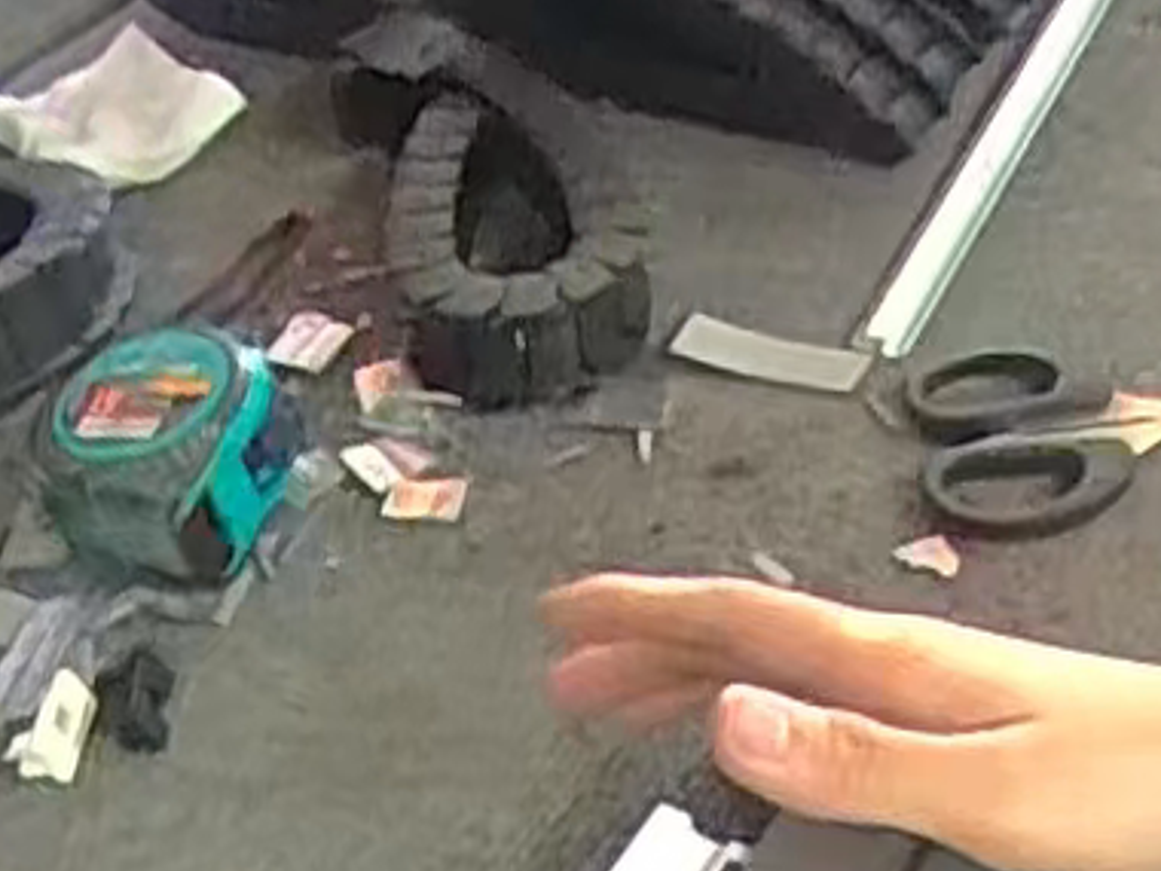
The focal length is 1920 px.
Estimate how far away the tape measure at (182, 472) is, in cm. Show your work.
Opposite edges: (30, 452), (300, 452)
Real span ≈ 7.0 cm
Span in the image = 300 - 30 = 270 px
Distance = focal length · real span / span in the image = 1920 · 7.0 / 270 = 49.8 cm
